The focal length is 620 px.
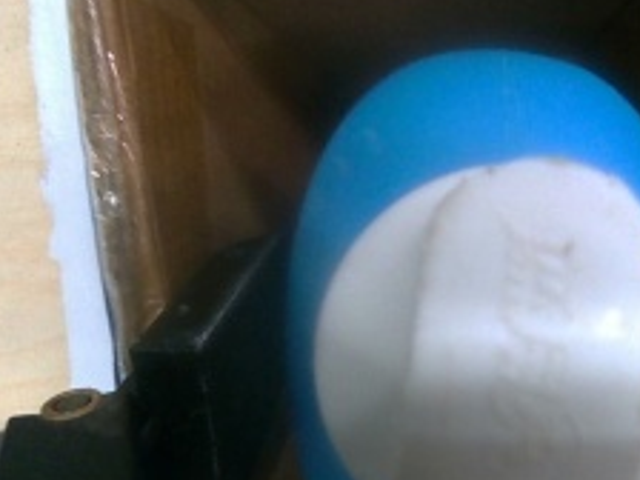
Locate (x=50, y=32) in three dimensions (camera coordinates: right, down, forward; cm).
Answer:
(-11.0, -8.6, 27.7)

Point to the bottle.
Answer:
(492, 330)

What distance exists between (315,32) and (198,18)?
0.043 m

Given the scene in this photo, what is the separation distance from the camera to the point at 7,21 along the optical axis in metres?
0.292

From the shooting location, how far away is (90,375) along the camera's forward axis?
28.2cm

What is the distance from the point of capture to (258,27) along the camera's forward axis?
0.136 m

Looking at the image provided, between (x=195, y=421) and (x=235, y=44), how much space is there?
7.9 centimetres

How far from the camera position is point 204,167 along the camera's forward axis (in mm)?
108

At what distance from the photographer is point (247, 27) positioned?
129 millimetres

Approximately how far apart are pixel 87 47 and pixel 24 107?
0.768ft

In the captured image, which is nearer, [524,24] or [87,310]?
[524,24]

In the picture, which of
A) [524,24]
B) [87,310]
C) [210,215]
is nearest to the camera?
[210,215]

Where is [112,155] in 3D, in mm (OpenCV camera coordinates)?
(-26, -11, 84)

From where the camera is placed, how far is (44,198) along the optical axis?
291 millimetres

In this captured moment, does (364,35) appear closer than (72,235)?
Yes

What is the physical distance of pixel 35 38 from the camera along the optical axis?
0.281 m

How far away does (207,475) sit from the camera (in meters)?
0.072

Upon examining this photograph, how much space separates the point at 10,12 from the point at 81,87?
244 mm

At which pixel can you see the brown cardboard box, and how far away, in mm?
[192,101], 105 mm
